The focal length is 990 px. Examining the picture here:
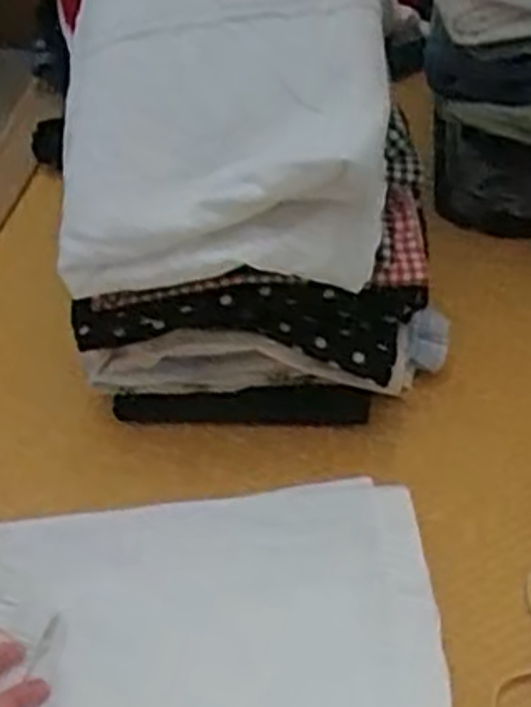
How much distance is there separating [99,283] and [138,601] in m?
0.20

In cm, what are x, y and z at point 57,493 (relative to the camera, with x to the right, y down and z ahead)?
(-15.0, 10.1, 71.1)

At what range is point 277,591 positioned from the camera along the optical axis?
61.3cm

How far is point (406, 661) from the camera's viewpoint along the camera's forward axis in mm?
570

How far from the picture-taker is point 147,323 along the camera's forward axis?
65.7 centimetres

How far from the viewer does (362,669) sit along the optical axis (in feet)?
1.88

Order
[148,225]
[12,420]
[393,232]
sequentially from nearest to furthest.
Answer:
[148,225] → [393,232] → [12,420]

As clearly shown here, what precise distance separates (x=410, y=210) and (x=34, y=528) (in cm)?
33.2

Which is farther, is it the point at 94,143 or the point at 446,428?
the point at 446,428

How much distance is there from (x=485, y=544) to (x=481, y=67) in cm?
36.5

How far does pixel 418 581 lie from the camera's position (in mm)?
601

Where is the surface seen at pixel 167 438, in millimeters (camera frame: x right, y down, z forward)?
(-72, 63, 730)

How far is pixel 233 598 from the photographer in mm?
615

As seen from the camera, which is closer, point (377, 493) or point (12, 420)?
point (377, 493)

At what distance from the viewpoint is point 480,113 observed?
0.79 meters

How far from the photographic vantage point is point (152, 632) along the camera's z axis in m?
0.61

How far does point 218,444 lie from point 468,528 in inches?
7.45

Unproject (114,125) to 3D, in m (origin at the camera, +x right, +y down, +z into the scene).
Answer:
(-0.094, -0.141, 0.625)

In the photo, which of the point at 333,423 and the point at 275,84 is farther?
the point at 333,423

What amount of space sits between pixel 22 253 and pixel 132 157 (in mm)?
301

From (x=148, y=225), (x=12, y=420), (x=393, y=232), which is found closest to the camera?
(x=148, y=225)

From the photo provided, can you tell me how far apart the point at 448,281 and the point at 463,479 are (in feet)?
0.62

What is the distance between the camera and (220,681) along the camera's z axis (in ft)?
1.92
